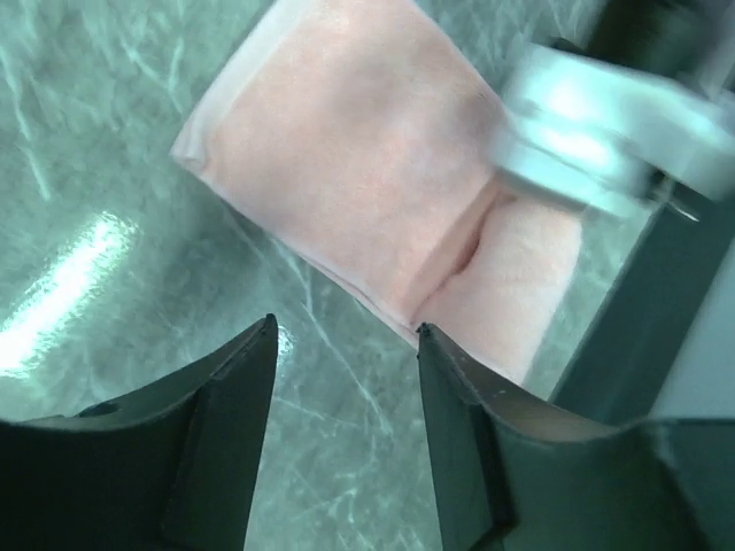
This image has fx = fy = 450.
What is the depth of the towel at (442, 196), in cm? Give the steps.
Physical size ~ 23.7 cm
Edges: (243, 43), (564, 289)
Size in the image = sqrt((564 - 243)**2 + (289 - 43)**2) = 404 px
Distance from the camera = focal length * physical size / size in the image = 450 * 23.7 / 404 = 26.4 cm
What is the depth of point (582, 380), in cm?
38.5
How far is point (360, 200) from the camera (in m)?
0.283
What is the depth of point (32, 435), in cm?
4.1
